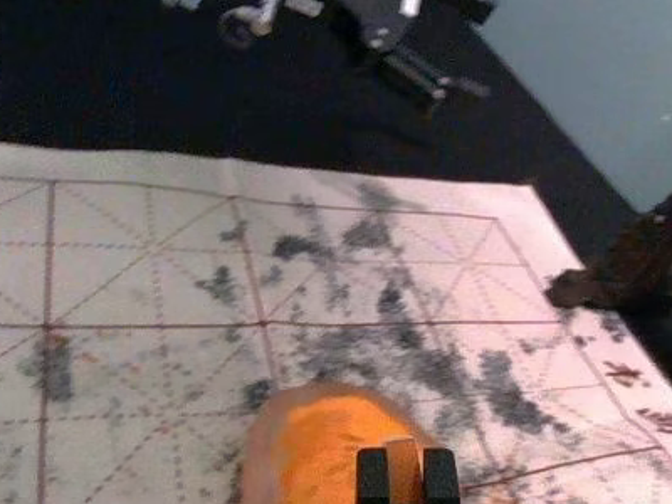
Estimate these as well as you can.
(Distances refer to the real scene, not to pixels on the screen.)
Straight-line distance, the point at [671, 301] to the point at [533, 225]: 109 millimeters.
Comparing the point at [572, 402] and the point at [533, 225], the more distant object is the point at [533, 225].
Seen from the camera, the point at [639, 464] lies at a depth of 327 millimeters.
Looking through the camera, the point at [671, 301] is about 444 millimeters away.
